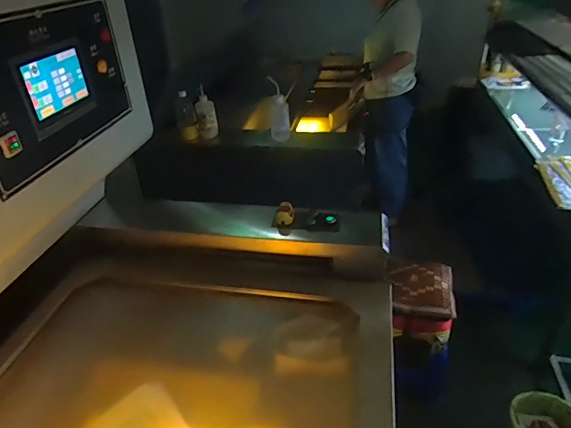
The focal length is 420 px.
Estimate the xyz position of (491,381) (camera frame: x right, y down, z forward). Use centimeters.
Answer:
(81.0, 65.8, 163.3)

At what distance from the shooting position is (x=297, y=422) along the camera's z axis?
3.028 feet

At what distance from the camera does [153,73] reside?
63.94 inches

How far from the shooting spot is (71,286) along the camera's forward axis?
1117 mm

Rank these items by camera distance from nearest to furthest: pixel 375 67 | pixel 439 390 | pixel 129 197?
pixel 439 390 < pixel 129 197 < pixel 375 67

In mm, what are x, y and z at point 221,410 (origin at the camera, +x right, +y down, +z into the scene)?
(-153, 474, 1003)

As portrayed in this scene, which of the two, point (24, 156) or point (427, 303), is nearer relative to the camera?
point (24, 156)

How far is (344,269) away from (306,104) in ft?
5.340

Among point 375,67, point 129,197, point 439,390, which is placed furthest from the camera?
point 375,67

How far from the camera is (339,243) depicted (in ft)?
3.753

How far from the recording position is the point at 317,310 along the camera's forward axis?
3.639ft

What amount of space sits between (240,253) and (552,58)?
1958 millimetres

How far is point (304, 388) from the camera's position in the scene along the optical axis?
38.15 inches

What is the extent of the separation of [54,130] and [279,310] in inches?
27.44

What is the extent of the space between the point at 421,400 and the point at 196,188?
1.296 meters

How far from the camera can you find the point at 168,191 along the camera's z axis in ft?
6.157

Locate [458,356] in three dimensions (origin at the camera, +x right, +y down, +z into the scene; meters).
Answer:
(0.704, 0.581, 1.698)

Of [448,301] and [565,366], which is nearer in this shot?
[448,301]

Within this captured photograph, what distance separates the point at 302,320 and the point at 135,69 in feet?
2.586

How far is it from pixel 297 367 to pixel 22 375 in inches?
25.02

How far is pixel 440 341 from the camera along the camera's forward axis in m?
1.669

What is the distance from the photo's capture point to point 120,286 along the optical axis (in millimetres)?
1163
